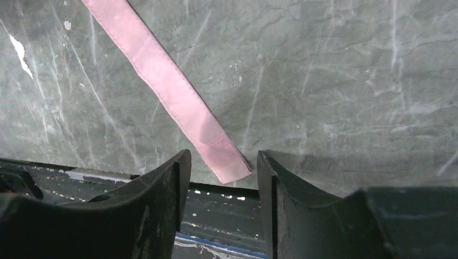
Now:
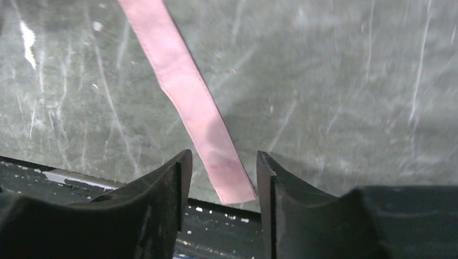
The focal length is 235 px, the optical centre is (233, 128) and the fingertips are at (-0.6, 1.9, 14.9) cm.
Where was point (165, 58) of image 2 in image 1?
[133, 43]
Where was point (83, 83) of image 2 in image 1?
[72, 84]
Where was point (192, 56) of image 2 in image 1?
[155, 37]
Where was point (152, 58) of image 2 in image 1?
[122, 47]
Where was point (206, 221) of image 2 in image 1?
[206, 203]
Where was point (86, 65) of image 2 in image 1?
[69, 66]
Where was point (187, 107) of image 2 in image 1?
[164, 90]
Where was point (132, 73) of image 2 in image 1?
[108, 66]
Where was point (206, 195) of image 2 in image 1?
[200, 177]
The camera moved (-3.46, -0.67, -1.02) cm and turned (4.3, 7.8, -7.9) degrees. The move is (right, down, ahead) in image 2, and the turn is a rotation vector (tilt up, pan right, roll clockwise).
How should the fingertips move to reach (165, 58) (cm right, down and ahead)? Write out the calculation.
Match in image 1: (133, 43)
Lens distortion: small
With the camera's turn undone = (133, 43) rotated by (-4.3, -7.8, 7.9) degrees = (108, 42)
Parallax in x = 108 - 165 = -57 px
Pixels from centre = 108 - 233 = -125 px
Depth = (focal length · move right - pixels from centre · move ahead) / parallax = (235 · (-3.46) - (-125) · (-1.02)) / (-57) = (-813.1 - 127.5) / (-57) = -940.6 / (-57) = 16.5 cm
Right of the camera = (x - centre x) · depth / focal length = (165 - 233) · 16.5 / 235 = -4.8 cm
Down from the camera = (y - centre y) · depth / focal length = (58 - 128) · 16.5 / 235 = -4.9 cm
Offset = (right, down, depth) - fingertips = (-4.8, -4.9, 16.5) - (-0.6, 1.9, 14.9) = (-4.2, -6.8, 1.6) cm
Is that point where the fingertips would close? no
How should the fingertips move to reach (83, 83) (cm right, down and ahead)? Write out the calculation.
Match in image 1: (72, 84)
Lens distortion: small
With the camera's turn undone = (72, 84) rotated by (-4.3, -7.8, 7.9) degrees = (31, 72)
Parallax in x = 31 - 83 = -52 px
Pixels from centre = 31 - 233 = -202 px
Depth = (focal length · move right - pixels from centre · move ahead) / parallax = (235 · (-3.46) - (-202) · (-1.02)) / (-52) = (-813.1 - 206.04) / (-52) = -1019.14 / (-52) = 19.6 cm
Right of the camera = (x - centre x) · depth / focal length = (83 - 233) · 19.6 / 235 = -12.5 cm
Down from the camera = (y - centre y) · depth / focal length = (83 - 128) · 19.6 / 235 = -3.8 cm
Offset = (right, down, depth) - fingertips = (-12.5, -3.8, 19.6) - (-0.6, 1.9, 14.9) = (-11.9, -5.7, 4.7) cm
Is that point where the fingertips would close? no
